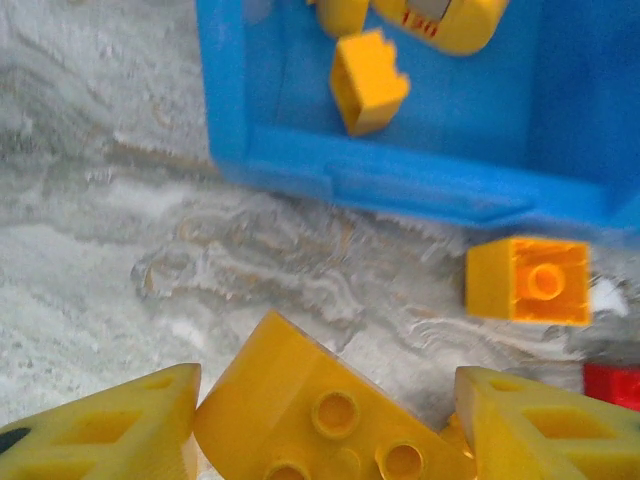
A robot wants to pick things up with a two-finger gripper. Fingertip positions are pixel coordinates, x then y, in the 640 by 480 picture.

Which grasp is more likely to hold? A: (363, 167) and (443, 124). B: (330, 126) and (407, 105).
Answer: B

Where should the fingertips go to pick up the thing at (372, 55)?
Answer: [[305, 57], [418, 139]]

